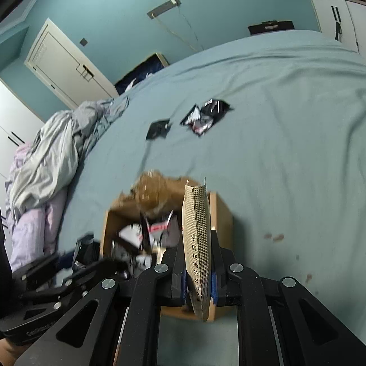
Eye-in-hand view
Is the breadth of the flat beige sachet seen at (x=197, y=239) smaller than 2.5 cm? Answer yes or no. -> Yes
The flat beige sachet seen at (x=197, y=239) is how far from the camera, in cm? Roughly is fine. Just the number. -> 7
